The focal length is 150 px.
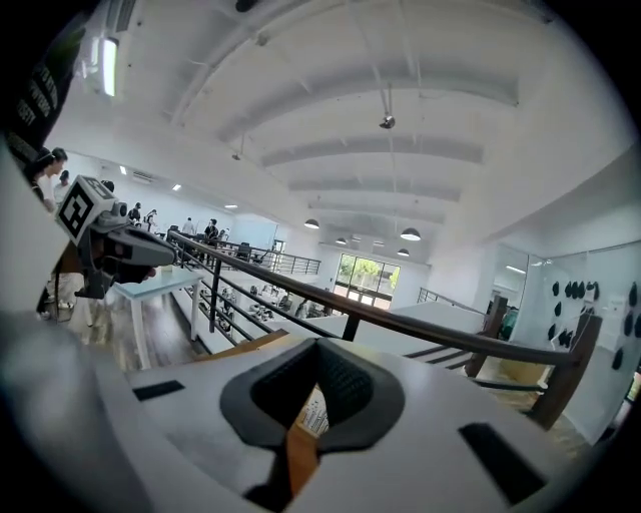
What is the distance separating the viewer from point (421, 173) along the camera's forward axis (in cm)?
290.9

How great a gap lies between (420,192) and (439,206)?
88.6 centimetres

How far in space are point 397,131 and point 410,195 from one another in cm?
203.7

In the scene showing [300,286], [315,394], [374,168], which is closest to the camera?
[315,394]

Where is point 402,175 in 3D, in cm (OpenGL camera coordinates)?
(201.9, 216.7, -323.9)

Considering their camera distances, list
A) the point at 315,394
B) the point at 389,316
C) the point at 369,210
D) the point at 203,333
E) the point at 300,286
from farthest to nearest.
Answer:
the point at 369,210
the point at 203,333
the point at 300,286
the point at 389,316
the point at 315,394

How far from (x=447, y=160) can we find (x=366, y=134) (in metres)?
1.745

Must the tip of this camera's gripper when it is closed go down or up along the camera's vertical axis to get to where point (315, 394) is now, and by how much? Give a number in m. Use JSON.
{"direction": "down", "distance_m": 0.300}

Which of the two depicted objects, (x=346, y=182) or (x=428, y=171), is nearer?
(x=428, y=171)

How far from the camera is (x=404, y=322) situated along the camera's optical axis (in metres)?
0.615

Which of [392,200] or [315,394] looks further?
[392,200]

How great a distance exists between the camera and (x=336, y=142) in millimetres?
2846

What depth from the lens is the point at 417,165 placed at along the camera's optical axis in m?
2.713

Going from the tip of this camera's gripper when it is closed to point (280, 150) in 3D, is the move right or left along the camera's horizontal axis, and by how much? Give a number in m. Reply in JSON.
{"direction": "left", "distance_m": 1.066}

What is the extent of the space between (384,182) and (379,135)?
1656 millimetres

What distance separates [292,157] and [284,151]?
12.44 inches

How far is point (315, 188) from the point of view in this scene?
473.8 cm

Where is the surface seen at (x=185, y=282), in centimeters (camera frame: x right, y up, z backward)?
(-115.0, -16.8, -102.7)

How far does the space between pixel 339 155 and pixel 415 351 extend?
4.018 metres

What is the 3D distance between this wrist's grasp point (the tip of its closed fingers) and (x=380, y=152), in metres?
3.786

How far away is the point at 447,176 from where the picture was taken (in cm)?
263.0

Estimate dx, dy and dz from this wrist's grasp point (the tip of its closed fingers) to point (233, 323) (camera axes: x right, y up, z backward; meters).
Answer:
(-0.781, -0.495, -1.095)

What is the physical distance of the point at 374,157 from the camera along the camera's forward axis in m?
2.953

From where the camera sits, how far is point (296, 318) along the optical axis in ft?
2.978

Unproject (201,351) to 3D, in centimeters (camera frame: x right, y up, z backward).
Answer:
(-118.6, -88.2, -114.0)

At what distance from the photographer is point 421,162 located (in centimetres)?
258.6

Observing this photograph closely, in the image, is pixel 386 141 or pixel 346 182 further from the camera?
pixel 346 182
